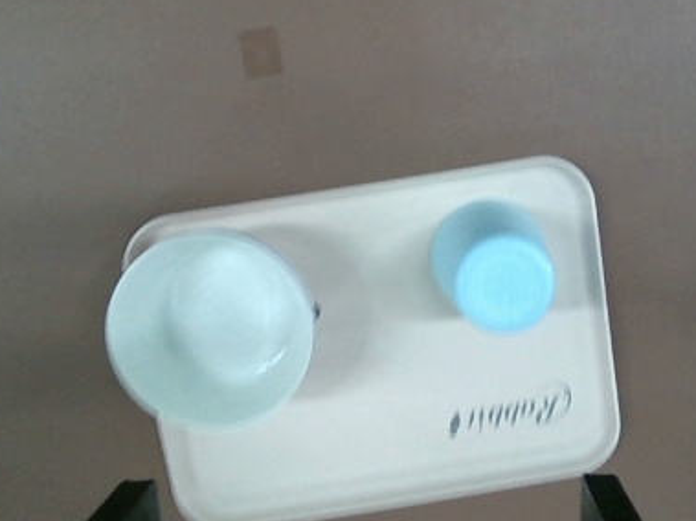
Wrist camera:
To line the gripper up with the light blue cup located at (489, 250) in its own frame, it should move 1.9 inches right and 1.1 inches up.
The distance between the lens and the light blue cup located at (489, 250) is 14.9 inches.
